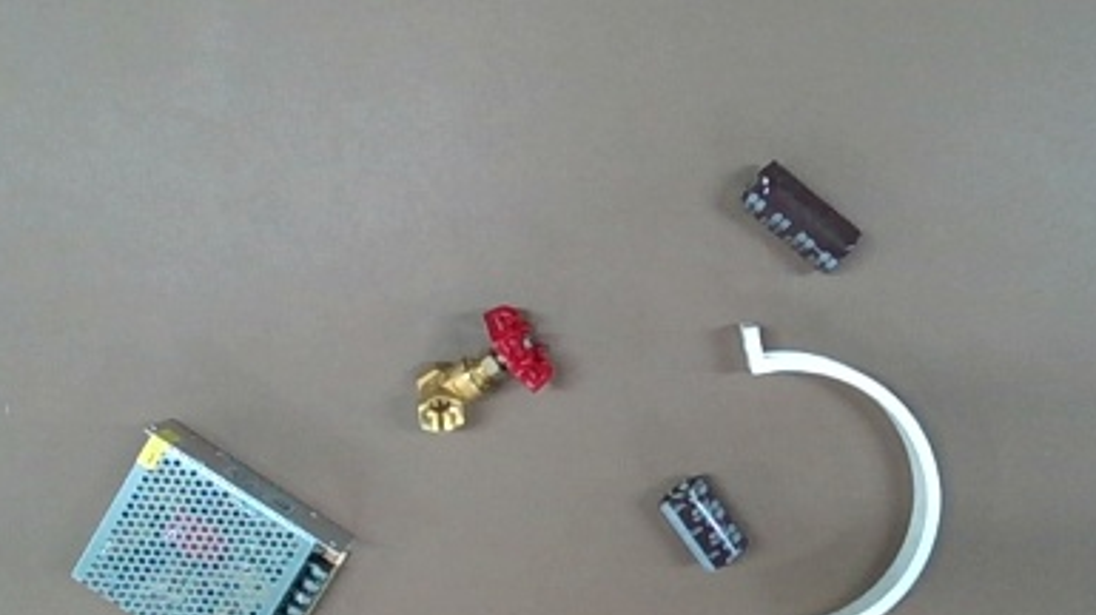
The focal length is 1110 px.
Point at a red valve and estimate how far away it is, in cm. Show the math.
Position in the image: (525, 357)
Edges: (492, 307), (543, 386)
Size in the image = √((543 - 492)² + (386 - 307)²) = 94 px
Actual size ≈ 5.0 cm
Distance = focal length × actual size / size in the image = 1110 × 5.0 / 94 = 59.0 cm
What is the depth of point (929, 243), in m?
0.60
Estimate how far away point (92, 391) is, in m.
0.64
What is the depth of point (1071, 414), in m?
0.61
